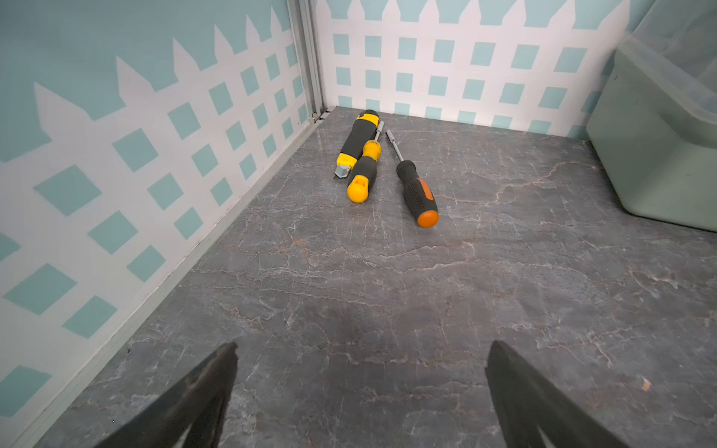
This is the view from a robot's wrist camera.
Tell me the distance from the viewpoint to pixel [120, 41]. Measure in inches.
8.4 in.
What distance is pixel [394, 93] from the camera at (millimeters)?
470 mm.
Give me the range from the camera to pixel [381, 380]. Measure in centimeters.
17.9 cm.
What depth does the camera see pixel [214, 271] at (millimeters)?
251 mm.
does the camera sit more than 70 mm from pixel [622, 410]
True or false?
True.
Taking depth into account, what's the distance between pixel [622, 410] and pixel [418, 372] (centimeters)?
12.9 cm.
